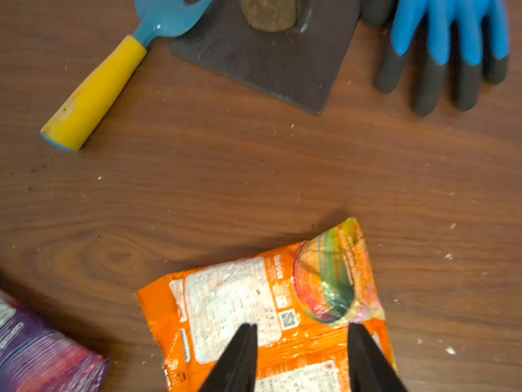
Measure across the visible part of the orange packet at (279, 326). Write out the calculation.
True size ≈ 16.0 cm
Edge pixels: (164, 362), (377, 296)
Size in pixels = sqrt((377 - 164)^2 + (362 - 296)^2) = 223 px
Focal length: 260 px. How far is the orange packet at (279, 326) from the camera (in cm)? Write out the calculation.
Distance = focal length * true size / size in pixels = 260 * 16.0 / 223 = 18.7 cm
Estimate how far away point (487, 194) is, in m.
0.216
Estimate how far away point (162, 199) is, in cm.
21.2
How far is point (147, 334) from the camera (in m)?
0.200
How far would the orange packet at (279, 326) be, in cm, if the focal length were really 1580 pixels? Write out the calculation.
Distance = focal length * true size / size in pixels = 1580 * 16.0 / 223 = 113.4 cm
